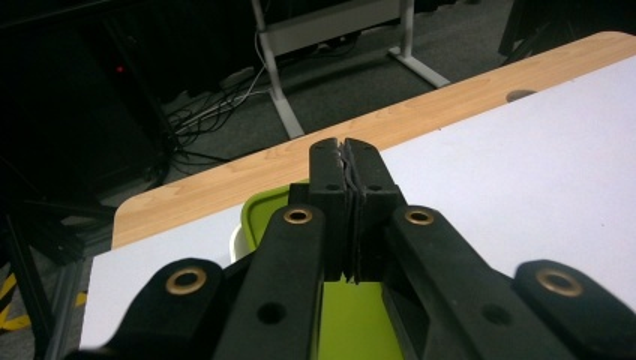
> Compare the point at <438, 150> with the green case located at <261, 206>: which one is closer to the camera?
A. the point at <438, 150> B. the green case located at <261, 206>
B
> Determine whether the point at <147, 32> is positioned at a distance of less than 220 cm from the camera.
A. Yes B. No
A
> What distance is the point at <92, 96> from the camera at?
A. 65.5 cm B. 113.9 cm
B
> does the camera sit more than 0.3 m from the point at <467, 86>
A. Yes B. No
A
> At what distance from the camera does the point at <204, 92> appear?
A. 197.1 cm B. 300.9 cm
A
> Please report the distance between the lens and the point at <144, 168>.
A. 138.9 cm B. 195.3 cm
A
